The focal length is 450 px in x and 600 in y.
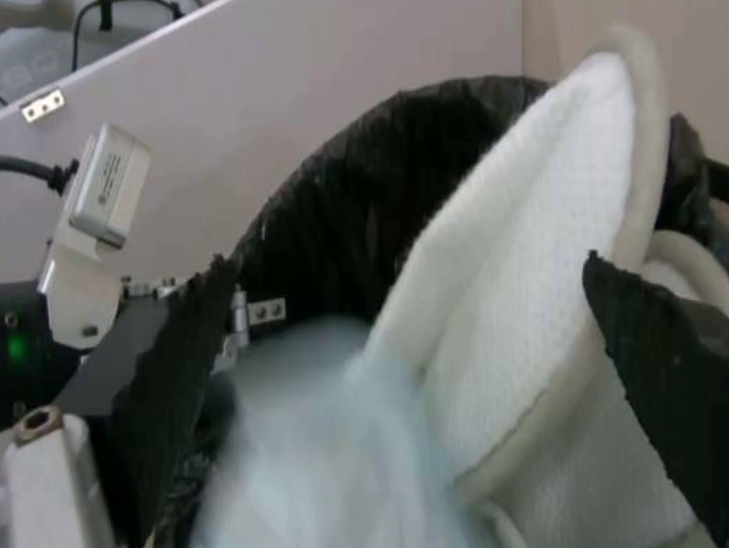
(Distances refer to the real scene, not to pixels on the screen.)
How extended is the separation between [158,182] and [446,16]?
0.530 metres

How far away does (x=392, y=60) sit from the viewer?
2.528ft

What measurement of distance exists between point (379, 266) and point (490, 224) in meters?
0.139

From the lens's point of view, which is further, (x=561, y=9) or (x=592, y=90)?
(x=561, y=9)

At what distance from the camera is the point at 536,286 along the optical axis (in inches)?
6.05

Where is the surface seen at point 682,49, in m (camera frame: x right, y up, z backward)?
(0.522, 0.276, -0.715)

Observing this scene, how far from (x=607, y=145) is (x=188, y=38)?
1.876 ft

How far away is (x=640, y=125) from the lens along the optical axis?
14.0 cm

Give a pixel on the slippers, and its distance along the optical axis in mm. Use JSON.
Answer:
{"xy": [522, 317], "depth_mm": 157}

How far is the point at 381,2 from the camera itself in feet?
2.364

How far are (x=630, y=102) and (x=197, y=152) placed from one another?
0.604 meters

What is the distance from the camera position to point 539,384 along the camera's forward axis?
14.7cm

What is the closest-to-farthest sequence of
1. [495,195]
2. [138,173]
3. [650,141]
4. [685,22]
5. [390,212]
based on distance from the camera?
[650,141], [495,195], [138,173], [390,212], [685,22]

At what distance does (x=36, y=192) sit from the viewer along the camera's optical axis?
552mm

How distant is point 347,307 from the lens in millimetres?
306

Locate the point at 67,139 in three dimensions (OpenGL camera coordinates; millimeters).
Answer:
(-362, 123, -553)

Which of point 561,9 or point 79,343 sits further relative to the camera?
point 561,9

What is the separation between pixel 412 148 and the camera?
272 millimetres
